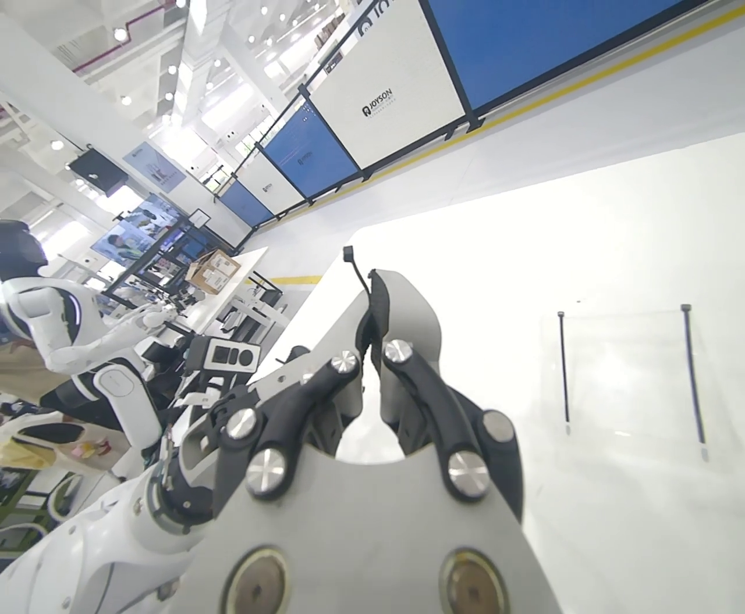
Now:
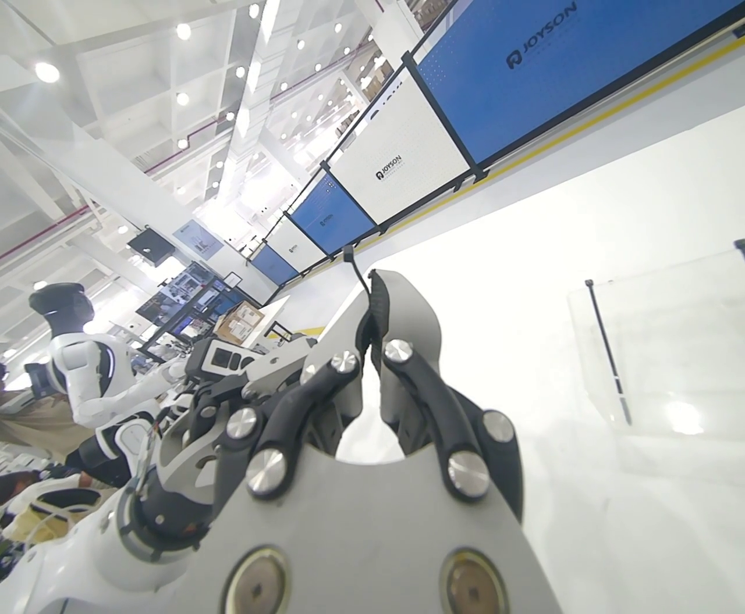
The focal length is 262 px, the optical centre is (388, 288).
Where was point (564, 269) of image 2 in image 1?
[542, 280]
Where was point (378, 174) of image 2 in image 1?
[365, 109]
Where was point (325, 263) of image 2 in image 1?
[303, 207]
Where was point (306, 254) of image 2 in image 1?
[282, 195]
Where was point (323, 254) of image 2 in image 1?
[301, 197]
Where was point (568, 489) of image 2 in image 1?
hidden
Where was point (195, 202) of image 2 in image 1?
[145, 117]
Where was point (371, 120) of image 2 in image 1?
[362, 36]
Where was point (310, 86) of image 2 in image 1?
out of view
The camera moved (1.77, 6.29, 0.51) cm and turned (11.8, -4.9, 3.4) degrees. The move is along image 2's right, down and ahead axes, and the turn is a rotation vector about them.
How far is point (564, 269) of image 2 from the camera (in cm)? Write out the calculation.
In image 1: (542, 280)
Lens distortion: small
Without the rotation = (542, 280) rotated by (-11.8, 4.9, -3.4) degrees = (577, 325)
Disparity in y = 325 - 269 = 56 px
Pixels from centre = 325 - 288 = 37 px
Depth = (focal length * move down - pixels from centre * move ahead) / disparity = (262 * 6.29 - 37 * 0.51) / 56 = (1647.98 - 18.87) / 56 = 1629.11 / 56 = 29.1 cm
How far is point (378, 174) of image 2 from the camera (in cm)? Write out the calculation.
In image 1: (365, 109)
Lens distortion: small
Without the rotation = (365, 109) rotated by (-11.8, 4.9, -3.4) degrees = (381, 181)
Disparity in y = 181 - 174 = 7 px, too small to triangulate
Estimated depth: about 249.2 cm
